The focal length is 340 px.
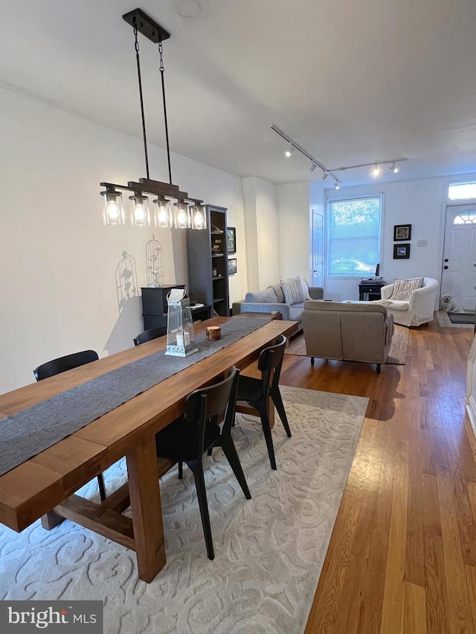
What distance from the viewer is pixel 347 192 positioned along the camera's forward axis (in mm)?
7605

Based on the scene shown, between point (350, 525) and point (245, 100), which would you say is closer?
point (350, 525)

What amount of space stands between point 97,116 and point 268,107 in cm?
160

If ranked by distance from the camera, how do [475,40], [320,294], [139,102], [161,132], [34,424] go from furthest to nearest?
[320,294] → [161,132] → [139,102] → [475,40] → [34,424]

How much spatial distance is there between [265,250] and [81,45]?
15.5 feet

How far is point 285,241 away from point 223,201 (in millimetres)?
2031

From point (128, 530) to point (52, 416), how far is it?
0.68 m

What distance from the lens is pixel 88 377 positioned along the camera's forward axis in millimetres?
1803

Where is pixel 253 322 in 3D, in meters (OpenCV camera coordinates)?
(0.13, 0.05, 2.93)

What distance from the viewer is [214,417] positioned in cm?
179

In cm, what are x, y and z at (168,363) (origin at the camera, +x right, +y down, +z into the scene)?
(-41, 27, 198)

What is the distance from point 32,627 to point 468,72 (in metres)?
4.27

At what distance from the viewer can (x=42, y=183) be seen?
287cm

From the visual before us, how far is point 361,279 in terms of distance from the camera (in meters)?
7.70

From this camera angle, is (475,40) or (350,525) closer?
(350,525)

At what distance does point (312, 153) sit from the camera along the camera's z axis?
4.76 m

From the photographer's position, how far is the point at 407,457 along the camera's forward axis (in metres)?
2.32

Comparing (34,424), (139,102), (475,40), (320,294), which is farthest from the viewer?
(320,294)

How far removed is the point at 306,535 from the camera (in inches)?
67.9

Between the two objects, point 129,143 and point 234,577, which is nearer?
point 234,577

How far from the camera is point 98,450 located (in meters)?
1.11

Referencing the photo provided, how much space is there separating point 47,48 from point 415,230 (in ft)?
23.0

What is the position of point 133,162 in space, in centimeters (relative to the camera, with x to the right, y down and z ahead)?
(-116, -172, 375)
